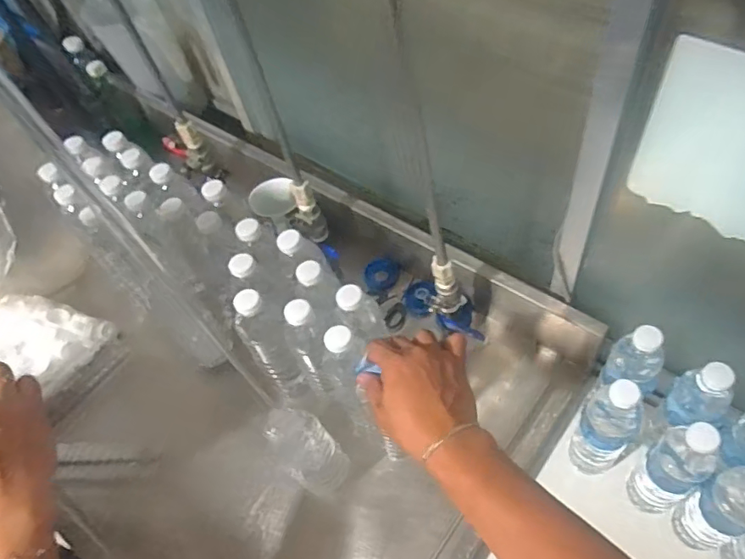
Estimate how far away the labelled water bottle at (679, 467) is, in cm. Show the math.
Endpoints: (635, 506), (714, 427)
Real span ≈ 13.2 cm
Span in pixels = √((714 − 635)² + (506 − 427)²) = 112 px
Focal length ≈ 530 px
Depth = focal length × real span / span in pixels = 530 × 13.2 / 112 = 62.5 cm
